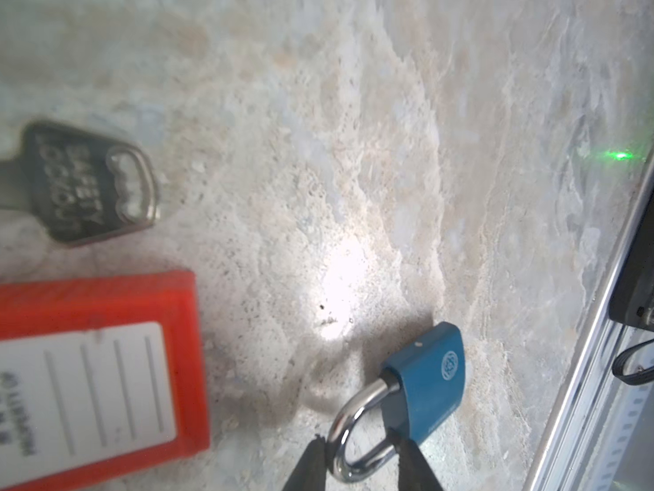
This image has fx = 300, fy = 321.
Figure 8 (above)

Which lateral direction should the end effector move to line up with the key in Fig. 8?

left

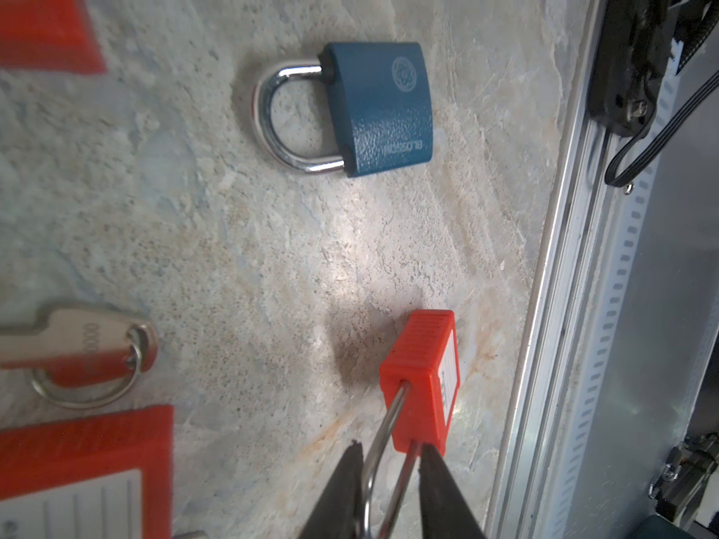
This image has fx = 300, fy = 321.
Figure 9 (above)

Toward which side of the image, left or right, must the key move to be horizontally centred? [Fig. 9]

right

